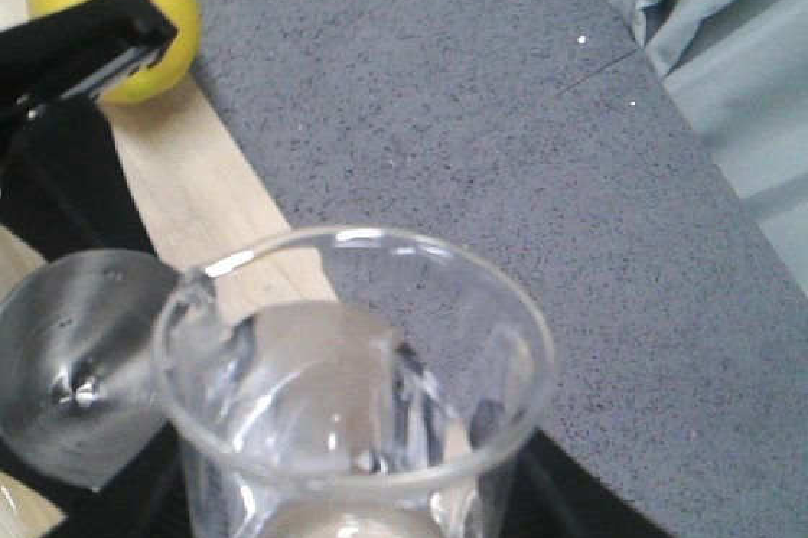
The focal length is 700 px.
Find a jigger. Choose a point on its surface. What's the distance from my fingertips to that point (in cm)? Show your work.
Where the fingertips would meet: at (355, 456), depth: about 11.7 cm
Jigger: at (62, 369), depth: about 14.5 cm
Ahead = object depth - fingertip depth = 14.5 - 11.7 = 2.8 cm
Right of the fingertips: about -6.0 cm
Down from the fingertips: about -1.0 cm
Distance = sqrt(ahead^2 + right^2 + down^2) = sqrt(2.8^2 + (-6.0)^2 + (-1.0)^2) = 6.7 cm
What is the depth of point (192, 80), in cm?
33.3
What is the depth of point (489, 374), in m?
0.107
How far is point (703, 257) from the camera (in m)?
0.472
